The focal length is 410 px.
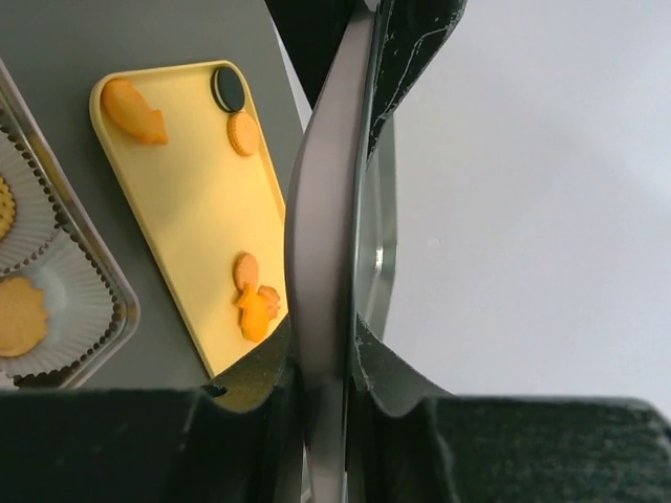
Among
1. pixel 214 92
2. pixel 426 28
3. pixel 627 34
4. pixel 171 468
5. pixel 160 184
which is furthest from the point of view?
pixel 627 34

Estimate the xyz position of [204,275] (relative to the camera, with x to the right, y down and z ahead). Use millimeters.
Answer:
(-123, 19, 387)

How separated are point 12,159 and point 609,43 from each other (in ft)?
1.914

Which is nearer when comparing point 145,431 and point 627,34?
point 145,431

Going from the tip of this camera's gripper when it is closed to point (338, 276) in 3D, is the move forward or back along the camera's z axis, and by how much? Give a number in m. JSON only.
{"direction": "back", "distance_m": 0.066}

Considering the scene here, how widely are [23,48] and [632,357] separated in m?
0.828

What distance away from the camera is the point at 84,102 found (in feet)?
0.941

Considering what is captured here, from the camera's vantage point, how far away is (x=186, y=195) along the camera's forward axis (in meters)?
0.373

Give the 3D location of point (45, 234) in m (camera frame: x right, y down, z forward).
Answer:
(-0.161, -0.012, 0.226)

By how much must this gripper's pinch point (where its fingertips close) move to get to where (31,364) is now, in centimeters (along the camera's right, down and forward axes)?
(-15.5, 3.7, 6.3)

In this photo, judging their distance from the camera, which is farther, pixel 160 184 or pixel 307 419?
pixel 160 184

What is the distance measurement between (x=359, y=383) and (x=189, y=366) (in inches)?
12.47

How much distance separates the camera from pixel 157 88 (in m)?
0.351

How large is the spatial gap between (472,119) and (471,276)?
0.816ft

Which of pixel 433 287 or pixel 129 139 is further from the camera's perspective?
pixel 433 287

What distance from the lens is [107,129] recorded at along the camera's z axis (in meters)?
0.298

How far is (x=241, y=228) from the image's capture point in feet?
1.475

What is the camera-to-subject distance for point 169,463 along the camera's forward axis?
30mm

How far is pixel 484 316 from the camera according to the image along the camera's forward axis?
0.700m

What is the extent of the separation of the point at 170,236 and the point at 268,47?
33.7 cm

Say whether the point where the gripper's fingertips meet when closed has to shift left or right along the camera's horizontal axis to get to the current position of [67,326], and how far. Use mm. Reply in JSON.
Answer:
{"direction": "left", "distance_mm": 149}

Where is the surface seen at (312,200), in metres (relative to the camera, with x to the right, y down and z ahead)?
(-0.004, -0.011, 0.082)

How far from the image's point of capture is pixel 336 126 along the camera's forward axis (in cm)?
9.0

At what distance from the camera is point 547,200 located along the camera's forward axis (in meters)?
0.574

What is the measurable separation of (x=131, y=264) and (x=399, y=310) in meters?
0.521

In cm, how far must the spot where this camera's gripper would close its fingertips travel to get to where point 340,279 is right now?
6.8

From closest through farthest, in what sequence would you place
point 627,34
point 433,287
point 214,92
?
point 214,92 → point 627,34 → point 433,287
